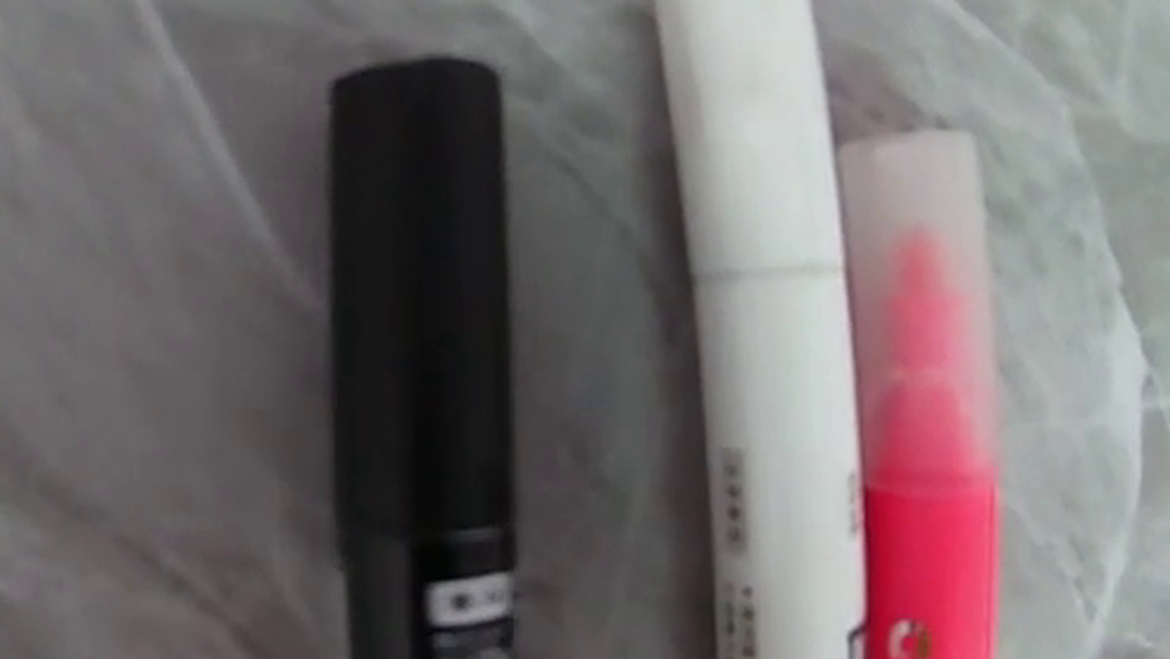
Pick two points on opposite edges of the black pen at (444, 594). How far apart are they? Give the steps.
Actual size ≈ 1.4 cm
Edges: (347, 597), (514, 593)
Apparent size = √((514 - 347)² + (597 - 593)²) = 167 px
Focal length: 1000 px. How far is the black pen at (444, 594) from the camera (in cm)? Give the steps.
Distance from the camera = focal length · actual size / apparent size = 1000 · 1.4 / 167 = 8.4 cm
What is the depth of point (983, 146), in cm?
10.4
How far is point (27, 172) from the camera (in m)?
0.081
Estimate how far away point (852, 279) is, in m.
0.096
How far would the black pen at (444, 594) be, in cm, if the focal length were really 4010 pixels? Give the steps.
Distance from the camera = focal length · actual size / apparent size = 4010 · 1.4 / 167 = 33.6 cm
